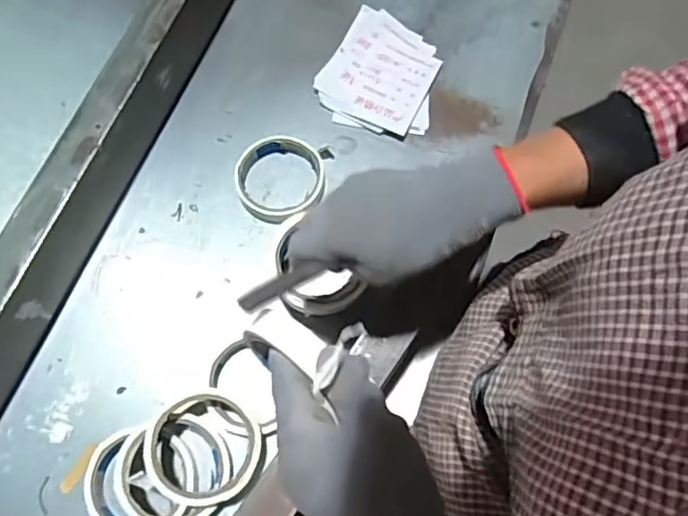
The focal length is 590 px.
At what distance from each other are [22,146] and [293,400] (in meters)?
0.47

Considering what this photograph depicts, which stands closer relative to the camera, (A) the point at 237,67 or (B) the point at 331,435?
(B) the point at 331,435

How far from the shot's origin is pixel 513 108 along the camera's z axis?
2.054 feet

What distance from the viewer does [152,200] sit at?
0.59 m

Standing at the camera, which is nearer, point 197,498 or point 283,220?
point 197,498

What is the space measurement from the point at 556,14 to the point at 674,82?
363 millimetres

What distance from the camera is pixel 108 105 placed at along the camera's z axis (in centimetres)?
53.9

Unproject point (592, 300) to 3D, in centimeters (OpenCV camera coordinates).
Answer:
(11.8, 2.0, 27.9)

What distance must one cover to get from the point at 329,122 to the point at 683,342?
1.510ft

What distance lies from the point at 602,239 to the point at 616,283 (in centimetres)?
2.6

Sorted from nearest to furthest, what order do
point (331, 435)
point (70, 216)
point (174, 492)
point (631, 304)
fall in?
1. point (631, 304)
2. point (331, 435)
3. point (174, 492)
4. point (70, 216)

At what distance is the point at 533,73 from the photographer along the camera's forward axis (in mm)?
639

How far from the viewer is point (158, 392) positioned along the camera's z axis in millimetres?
537

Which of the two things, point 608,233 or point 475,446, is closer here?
point 608,233

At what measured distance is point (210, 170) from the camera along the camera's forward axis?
607 mm

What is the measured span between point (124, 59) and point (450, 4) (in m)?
0.36

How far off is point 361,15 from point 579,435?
1.703 feet

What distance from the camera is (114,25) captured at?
0.67m

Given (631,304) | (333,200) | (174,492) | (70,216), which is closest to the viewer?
(631,304)

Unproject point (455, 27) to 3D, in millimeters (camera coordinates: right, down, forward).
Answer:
(124, -256, 653)

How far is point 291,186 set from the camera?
1.974ft

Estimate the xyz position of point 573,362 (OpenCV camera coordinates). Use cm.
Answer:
(11.4, 5.2, 29.0)

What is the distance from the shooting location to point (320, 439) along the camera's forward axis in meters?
0.29
